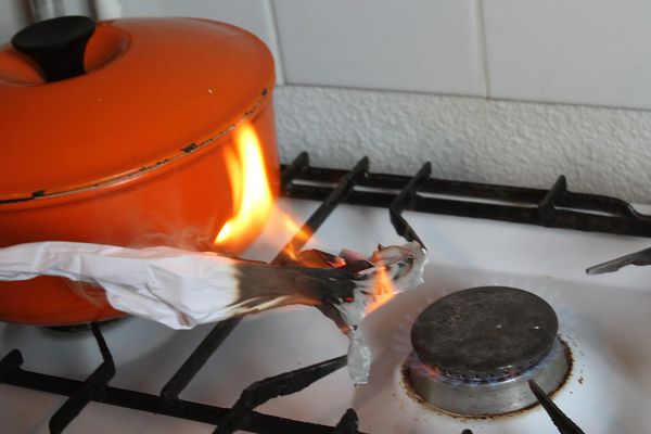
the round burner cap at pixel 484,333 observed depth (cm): 82.9
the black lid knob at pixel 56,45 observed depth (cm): 84.0
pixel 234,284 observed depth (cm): 76.2
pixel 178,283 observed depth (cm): 75.2
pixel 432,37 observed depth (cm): 98.4
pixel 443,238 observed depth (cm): 98.5
